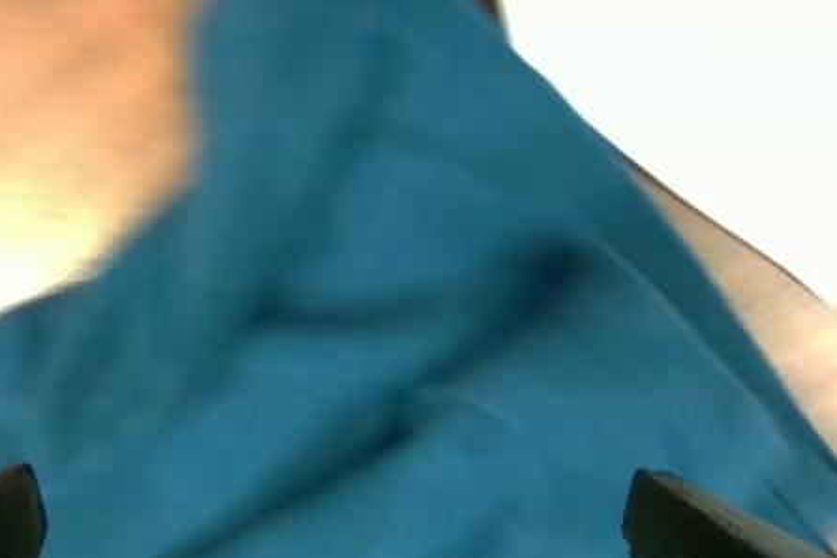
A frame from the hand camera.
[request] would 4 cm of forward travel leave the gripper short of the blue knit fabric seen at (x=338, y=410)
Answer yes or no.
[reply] yes
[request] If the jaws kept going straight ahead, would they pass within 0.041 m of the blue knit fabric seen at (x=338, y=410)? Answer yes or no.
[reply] no
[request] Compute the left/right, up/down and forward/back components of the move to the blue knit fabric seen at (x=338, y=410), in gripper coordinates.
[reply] left by 0.3 cm / down by 5.8 cm / forward by 9.9 cm
